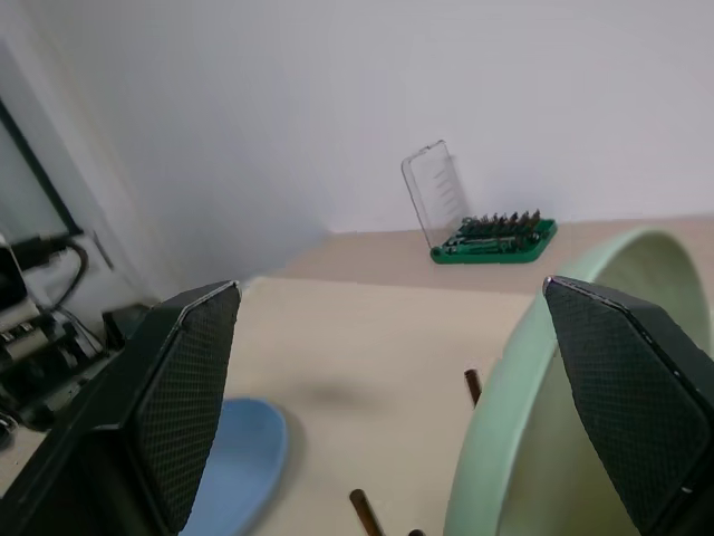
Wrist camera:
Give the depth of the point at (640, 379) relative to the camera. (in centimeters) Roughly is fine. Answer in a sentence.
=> In camera coordinates, the point at (640, 379) has a depth of 7 cm.
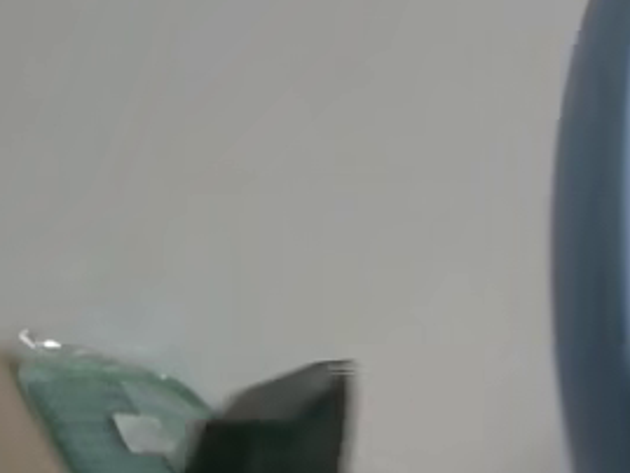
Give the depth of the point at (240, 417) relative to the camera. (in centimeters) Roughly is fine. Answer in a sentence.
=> In camera coordinates, the point at (240, 417) has a depth of 8 cm.
